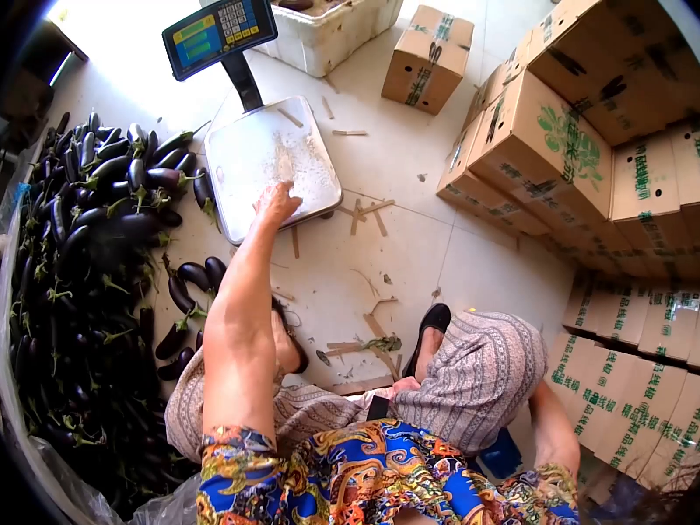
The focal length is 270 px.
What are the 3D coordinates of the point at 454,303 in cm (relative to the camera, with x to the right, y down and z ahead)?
(29.0, 11.4, 70.1)

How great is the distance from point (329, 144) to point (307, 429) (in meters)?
0.679

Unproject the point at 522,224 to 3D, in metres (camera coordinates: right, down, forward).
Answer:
(0.443, -0.101, 0.585)

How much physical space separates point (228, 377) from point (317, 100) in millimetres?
753

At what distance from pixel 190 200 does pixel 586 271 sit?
51.09 inches

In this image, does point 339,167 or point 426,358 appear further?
point 339,167

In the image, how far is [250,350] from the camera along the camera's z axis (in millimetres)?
261

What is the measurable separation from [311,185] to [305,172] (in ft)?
0.123

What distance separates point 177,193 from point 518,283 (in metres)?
1.043

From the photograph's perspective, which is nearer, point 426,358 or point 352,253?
point 426,358

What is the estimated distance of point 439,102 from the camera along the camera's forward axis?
1.995 ft

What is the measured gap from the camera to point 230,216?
0.587m

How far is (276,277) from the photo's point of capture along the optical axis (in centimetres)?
68.8

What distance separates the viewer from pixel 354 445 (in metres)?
0.283

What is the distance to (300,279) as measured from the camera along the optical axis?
685mm

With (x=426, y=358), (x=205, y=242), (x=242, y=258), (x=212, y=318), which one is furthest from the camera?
(x=205, y=242)

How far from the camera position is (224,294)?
0.282 meters

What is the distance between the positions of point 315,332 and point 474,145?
23.69 inches

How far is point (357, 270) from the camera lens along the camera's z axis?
68.9 centimetres

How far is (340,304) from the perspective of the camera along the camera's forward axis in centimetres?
69.0

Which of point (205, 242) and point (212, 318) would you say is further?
point (205, 242)

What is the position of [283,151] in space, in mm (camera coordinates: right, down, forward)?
(-164, -267, 599)

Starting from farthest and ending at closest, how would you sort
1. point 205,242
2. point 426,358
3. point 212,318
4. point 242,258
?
1. point 205,242
2. point 426,358
3. point 242,258
4. point 212,318
